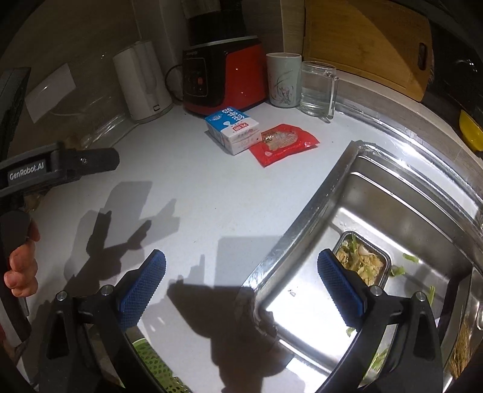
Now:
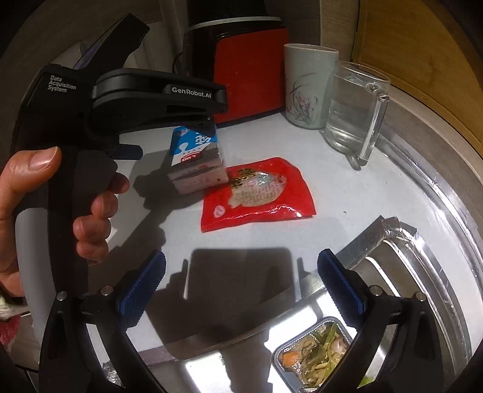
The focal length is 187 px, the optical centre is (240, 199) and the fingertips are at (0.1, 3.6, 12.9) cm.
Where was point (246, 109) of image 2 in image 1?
[245, 101]
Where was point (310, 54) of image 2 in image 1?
[286, 60]
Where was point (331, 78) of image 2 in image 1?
[299, 73]
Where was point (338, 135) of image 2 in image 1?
[310, 107]
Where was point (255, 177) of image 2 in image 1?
[277, 134]
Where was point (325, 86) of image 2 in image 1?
[296, 78]
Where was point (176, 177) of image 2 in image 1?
[234, 139]
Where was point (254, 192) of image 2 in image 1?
[281, 141]
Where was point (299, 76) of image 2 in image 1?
[280, 74]
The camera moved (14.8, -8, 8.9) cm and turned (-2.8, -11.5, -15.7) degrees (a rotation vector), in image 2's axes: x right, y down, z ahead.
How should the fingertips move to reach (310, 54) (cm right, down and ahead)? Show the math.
Same point in image 1: (286, 60)
Lens distortion: too large to triangulate
Depth by eye: about 18.0 cm
Right of the camera: about 9.2 cm
Down from the camera: about -19.3 cm
From the fingertips = (right, down, depth) - fingertips = (9.2, -19.3, 18.0) - (0.1, 3.6, 12.9) = (9.1, -22.9, 5.1) cm
Between the fingers? no
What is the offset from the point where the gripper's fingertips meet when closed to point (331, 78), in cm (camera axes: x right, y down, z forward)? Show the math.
Same point in image 1: (299, 73)
Lens distortion: too large to triangulate
Depth by eye: about 20.3 cm
Right of the camera: about 12.9 cm
Down from the camera: about -17.3 cm
From the fingertips = (right, down, depth) - fingertips = (12.9, -17.3, 20.3) - (0.1, 3.6, 12.9) = (12.8, -20.9, 7.4) cm
Between the fingers? no
